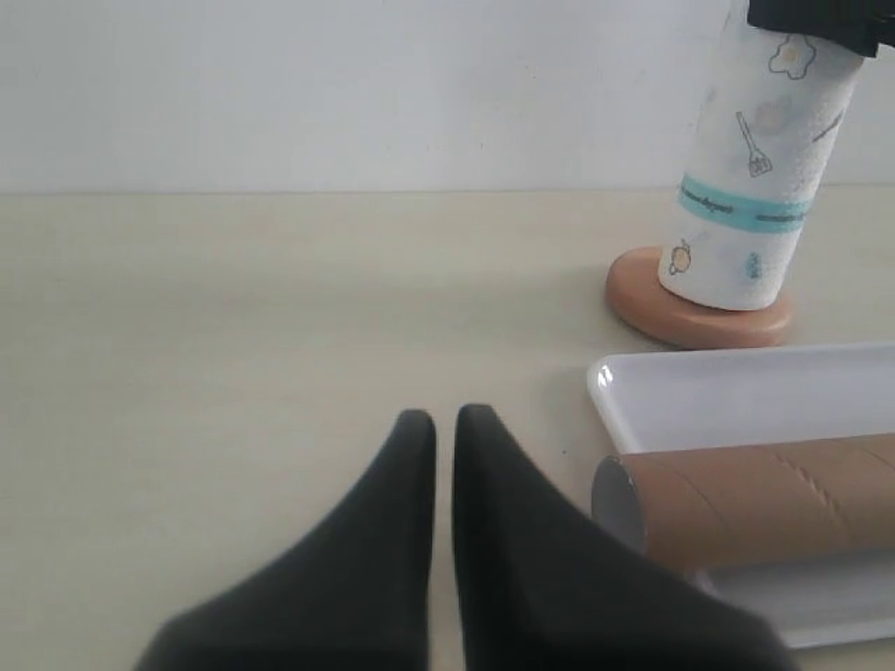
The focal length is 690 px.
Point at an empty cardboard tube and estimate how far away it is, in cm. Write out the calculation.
Pixel: (755, 496)
Edge pixels: (757, 446), (767, 562)
Span in pixels = √((767 − 757)² + (562 − 446)²) = 116 px
True span ≈ 4.9 cm
Distance = focal length × true span ÷ span in pixels = 690 × 4.9 ÷ 116 = 29.1 cm
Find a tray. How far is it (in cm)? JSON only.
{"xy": [701, 386], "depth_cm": 43.7}
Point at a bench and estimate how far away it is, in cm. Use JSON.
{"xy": [211, 308], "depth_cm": 49.1}
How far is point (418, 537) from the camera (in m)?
0.076
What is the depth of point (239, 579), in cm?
30.7
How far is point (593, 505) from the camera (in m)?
0.337
